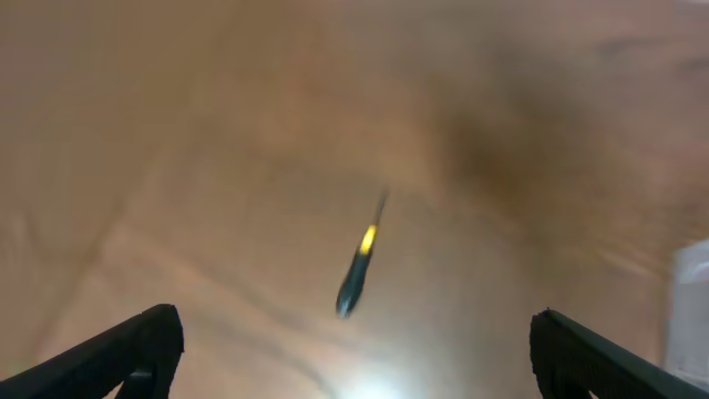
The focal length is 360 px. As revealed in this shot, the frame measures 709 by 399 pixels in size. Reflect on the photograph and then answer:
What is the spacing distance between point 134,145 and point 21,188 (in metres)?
0.206

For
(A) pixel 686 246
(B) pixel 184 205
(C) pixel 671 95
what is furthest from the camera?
(B) pixel 184 205

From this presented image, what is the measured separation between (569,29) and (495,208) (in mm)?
247

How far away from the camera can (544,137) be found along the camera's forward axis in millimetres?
412

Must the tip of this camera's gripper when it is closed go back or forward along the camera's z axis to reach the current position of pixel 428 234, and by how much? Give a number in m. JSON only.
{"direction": "forward", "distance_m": 0.315}

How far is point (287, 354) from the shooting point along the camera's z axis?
1.342ft

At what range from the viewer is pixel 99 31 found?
61.4 centimetres

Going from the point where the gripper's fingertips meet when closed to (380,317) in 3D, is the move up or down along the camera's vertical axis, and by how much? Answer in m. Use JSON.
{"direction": "down", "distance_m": 0.097}

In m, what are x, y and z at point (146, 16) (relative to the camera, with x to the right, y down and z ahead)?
(-0.354, -0.309, 0.599)

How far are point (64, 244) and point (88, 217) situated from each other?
50mm

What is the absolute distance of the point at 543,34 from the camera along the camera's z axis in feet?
1.458

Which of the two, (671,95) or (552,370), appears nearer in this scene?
(552,370)

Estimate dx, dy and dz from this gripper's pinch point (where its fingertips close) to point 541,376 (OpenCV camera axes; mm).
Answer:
(48, 11, -4)

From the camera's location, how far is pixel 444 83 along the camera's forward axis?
455 mm

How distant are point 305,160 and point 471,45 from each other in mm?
260

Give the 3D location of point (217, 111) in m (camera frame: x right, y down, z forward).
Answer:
(-0.200, -0.127, 0.516)

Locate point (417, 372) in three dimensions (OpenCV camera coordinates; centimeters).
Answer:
(6.3, 18.2, 37.7)

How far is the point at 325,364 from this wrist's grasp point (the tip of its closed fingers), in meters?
0.339

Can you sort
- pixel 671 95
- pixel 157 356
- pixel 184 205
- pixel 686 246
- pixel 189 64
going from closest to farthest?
1. pixel 157 356
2. pixel 686 246
3. pixel 671 95
4. pixel 184 205
5. pixel 189 64

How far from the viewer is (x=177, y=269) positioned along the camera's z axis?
465 mm

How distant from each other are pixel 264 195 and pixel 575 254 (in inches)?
14.43

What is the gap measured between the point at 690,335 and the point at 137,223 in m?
0.629

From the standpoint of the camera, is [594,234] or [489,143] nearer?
[594,234]

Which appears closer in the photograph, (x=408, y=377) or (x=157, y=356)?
(x=157, y=356)

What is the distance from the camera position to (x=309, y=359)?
40.3 centimetres

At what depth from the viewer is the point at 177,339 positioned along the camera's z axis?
96mm

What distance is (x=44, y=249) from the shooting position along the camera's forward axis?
0.519 meters
